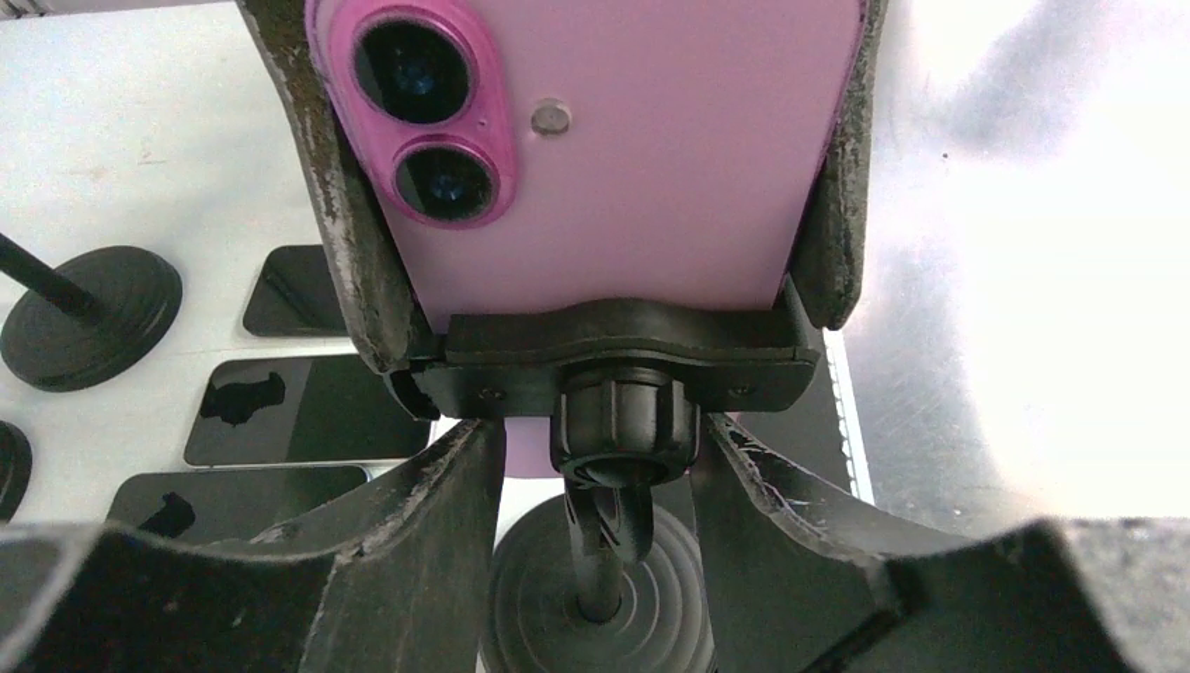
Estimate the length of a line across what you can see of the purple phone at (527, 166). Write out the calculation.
Physical size ~ 6.7 cm
Opposite edges: (364, 166), (818, 166)
Apparent size = 818 - 364 = 454 px
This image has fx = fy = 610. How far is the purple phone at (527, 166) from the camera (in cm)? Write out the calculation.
Depth = focal length * physical size / apparent size = 610 * 6.7 / 454 = 9.0 cm
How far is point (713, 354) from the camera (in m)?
0.11
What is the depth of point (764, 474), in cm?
9.4
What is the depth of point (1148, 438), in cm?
30.0
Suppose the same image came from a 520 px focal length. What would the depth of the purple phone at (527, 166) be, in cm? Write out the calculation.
Depth = focal length * physical size / apparent size = 520 * 6.7 / 454 = 7.7 cm
